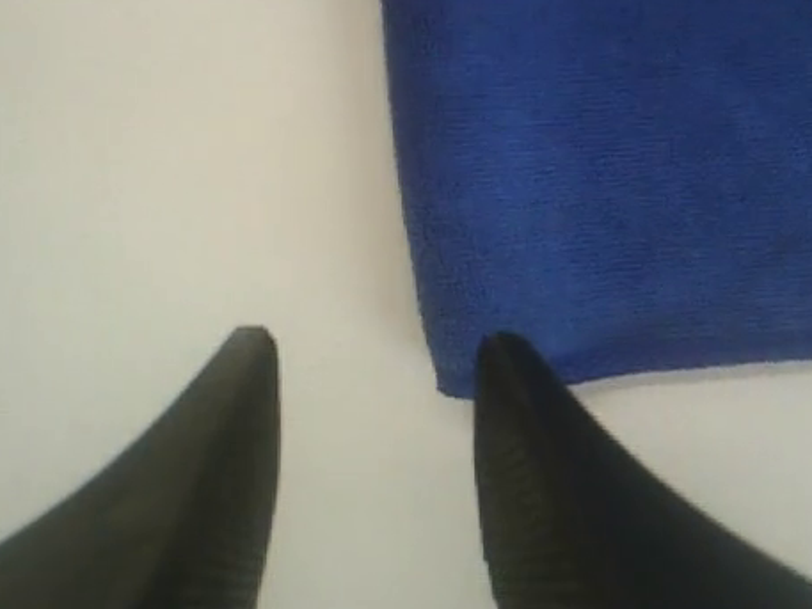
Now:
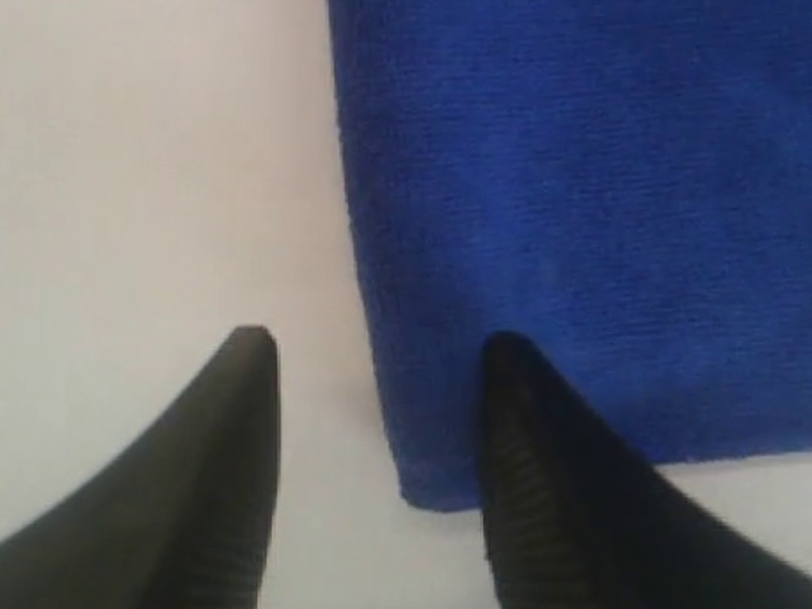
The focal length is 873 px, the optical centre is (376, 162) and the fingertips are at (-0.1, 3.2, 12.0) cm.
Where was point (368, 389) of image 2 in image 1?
[410, 307]
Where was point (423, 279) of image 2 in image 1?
[458, 221]
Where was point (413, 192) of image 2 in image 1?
[449, 153]
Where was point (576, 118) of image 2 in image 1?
[575, 99]
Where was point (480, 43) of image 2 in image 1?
[502, 39]
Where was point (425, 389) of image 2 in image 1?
[455, 299]
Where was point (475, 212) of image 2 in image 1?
[497, 170]
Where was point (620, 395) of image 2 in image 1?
[608, 317]
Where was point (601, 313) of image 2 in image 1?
[594, 254]
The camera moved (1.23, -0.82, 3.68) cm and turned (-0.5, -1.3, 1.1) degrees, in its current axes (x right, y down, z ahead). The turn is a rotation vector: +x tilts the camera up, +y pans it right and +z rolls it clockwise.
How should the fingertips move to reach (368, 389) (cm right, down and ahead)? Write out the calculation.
Match in image 1: (410, 307)
Lens distortion: small
Corrected for the turn = (410, 307) rotated by (0.5, 1.3, -1.1) degrees = (433, 298)
Parallax in y = 298 - 389 = -91 px
Pixels from centre = 298 - 162 = 136 px
Depth = (focal length * move down - pixels from centre * move ahead) / parallax = (873 * (-0.82) - 136 * 3.68) / (-91) = (-715.86 - 500.48) / (-91) = -1216.34 / (-91) = 13.4 cm
Right of the camera = (x - centre x) * depth / focal length = (368 - 376) * 13.4 / 873 = -0.1 cm
Down from the camera = (y - centre y) * depth / focal length = (389 - 162) * 13.4 / 873 = 3.5 cm
Offset = (right, down, depth) - fingertips = (-0.1, 3.5, 13.4) - (-0.1, 3.2, 12.0) = (0.0, 0.3, 1.4) cm
Between the fingers? maybe
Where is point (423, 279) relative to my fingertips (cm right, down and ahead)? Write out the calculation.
Match in image 1: (458, 221)
Lens distortion: small
Corrected for the turn = (458, 221) rotated by (0.5, 1.3, -1.1) degrees = (479, 212)
Parallax in y = 212 - 279 = -67 px
Pixels from centre = 212 - 162 = 50 px
Depth = (focal length * move down - pixels from centre * move ahead) / parallax = (873 * (-0.82) - 50 * 3.68) / (-67) = (-715.86 - 184) / (-67) = -899.86 / (-67) = 13.4 cm
Right of the camera = (x - centre x) * depth / focal length = (423 - 376) * 13.4 / 873 = 0.7 cm
Down from the camera = (y - centre y) * depth / focal length = (279 - 162) * 13.4 / 873 = 1.8 cm
Offset = (right, down, depth) - fingertips = (0.7, 1.8, 13.4) - (-0.1, 3.2, 12.0) = (0.8, -1.4, 1.4) cm
Between the fingers? no
